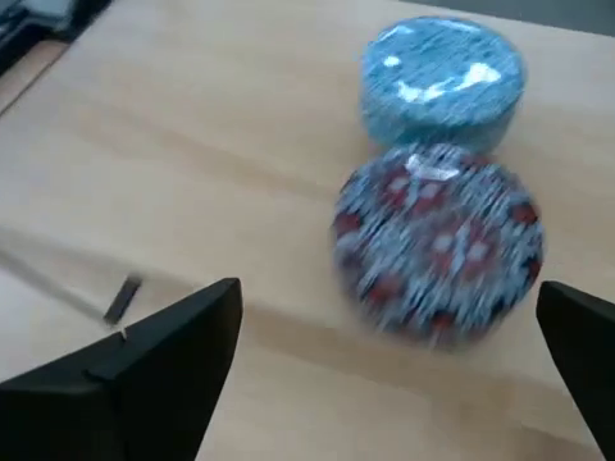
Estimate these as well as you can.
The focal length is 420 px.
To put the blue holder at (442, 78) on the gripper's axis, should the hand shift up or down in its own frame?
up
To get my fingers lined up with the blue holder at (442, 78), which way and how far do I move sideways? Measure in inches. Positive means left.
-0.8
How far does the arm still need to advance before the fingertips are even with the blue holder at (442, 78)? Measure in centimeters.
6.1
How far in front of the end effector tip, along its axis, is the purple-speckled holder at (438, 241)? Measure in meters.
0.016
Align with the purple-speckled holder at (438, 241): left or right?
right
